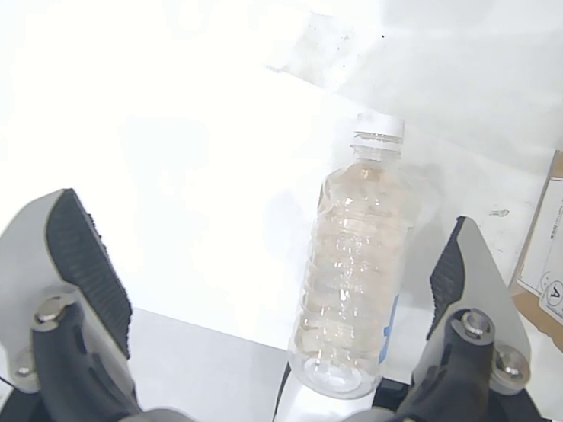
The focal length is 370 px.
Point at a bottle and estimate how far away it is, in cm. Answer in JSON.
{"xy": [366, 206], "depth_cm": 21.5}
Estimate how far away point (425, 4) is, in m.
0.24
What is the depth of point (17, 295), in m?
0.09
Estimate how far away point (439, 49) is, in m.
0.24
